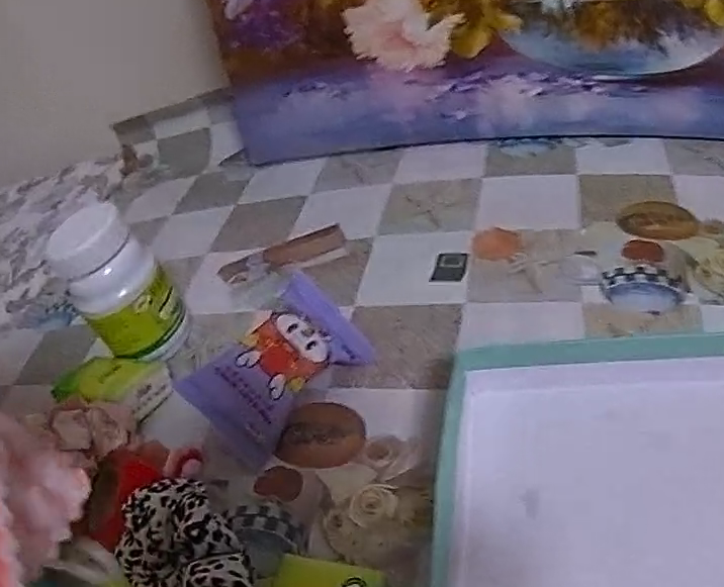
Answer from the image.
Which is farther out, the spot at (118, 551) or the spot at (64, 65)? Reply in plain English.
Between the spot at (118, 551) and the spot at (64, 65), the object deeper in the scene is the spot at (64, 65).
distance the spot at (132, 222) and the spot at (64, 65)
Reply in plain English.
The spot at (132, 222) and the spot at (64, 65) sit about 26.4 cm from each other.
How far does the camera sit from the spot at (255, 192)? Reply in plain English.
In camera coordinates, the spot at (255, 192) has a depth of 50.4 cm.
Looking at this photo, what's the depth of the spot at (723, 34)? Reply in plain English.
From the lens, the spot at (723, 34) is about 36.5 cm away.
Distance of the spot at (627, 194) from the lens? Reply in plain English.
The image puts the spot at (627, 194) at a depth of 37.8 cm.
